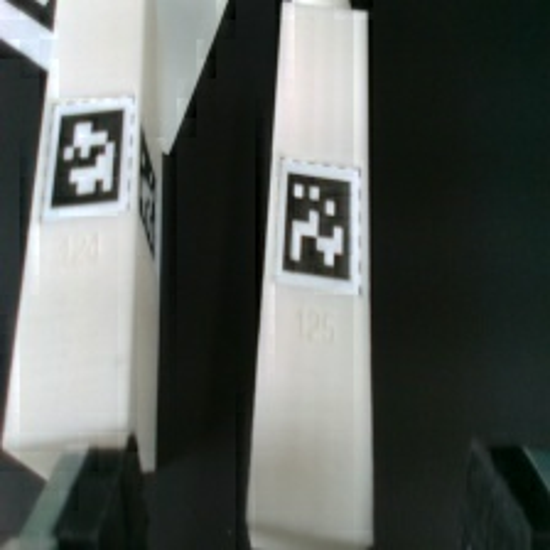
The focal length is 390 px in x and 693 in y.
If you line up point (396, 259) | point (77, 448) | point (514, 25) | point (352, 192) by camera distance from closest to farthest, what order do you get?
point (77, 448) < point (352, 192) < point (396, 259) < point (514, 25)

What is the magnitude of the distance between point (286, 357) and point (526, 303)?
10.0 cm

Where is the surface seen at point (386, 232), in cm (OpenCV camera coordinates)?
(4.2, -0.9, 15.2)

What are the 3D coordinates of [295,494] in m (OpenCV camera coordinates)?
(0.004, 0.031, 0.095)

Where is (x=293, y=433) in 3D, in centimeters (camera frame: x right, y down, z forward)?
(0.4, 2.3, 9.9)

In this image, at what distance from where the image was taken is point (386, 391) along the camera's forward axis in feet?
0.444

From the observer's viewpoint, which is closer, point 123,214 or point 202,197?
point 123,214

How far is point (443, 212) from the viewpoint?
0.155m

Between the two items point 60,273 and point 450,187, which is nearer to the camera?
point 60,273

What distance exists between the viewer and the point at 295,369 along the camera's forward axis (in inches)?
4.10

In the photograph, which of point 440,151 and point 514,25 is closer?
point 440,151

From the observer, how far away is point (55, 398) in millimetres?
100

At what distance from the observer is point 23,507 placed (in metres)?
0.121

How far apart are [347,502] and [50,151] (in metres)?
0.105

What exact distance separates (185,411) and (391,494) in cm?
7.0

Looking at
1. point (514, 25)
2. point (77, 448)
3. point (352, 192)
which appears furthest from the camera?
point (514, 25)

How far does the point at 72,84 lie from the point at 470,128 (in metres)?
0.154

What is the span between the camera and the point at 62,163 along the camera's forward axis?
119 millimetres

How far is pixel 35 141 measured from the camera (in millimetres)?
157

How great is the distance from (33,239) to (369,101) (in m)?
0.129

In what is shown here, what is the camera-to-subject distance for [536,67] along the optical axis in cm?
17.7

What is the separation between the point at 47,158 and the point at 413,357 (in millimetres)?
126

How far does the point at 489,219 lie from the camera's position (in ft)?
0.508
